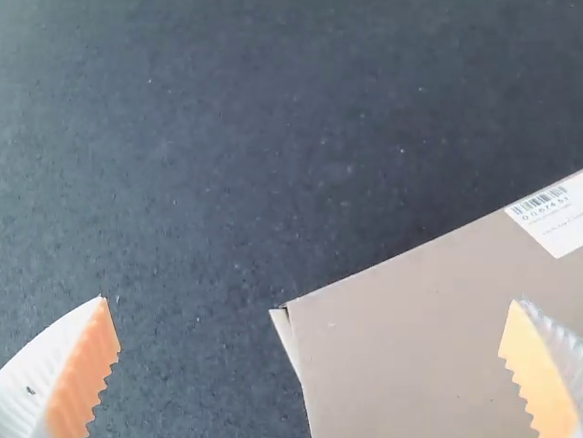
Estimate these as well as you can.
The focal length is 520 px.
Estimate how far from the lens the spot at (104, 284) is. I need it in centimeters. 30.6
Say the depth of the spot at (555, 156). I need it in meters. 0.275
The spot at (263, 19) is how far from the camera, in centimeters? 33.5
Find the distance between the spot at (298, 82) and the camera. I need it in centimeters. 31.6
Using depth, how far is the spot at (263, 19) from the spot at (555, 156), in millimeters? 215
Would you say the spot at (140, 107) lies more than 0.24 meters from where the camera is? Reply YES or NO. YES.
